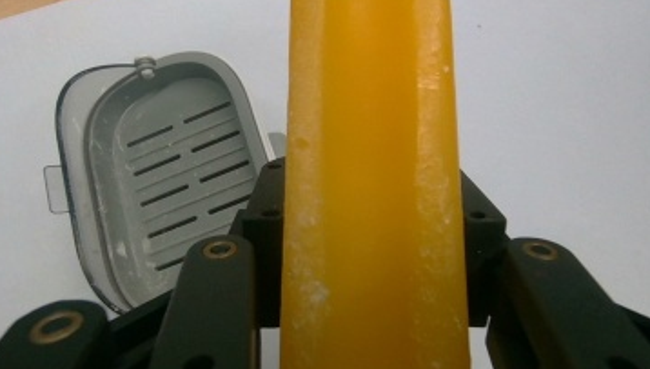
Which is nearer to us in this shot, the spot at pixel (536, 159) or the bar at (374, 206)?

I'd say the bar at (374, 206).

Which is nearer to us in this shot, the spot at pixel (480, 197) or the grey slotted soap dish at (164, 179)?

I'd say the spot at pixel (480, 197).

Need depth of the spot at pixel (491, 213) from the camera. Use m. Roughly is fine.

The camera is 0.08 m from the spot at pixel (491, 213).

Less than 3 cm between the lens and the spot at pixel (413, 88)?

No

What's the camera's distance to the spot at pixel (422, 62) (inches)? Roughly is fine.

Depth: 3 in.

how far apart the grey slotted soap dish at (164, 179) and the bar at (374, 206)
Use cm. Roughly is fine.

Somewhere around 15 cm.

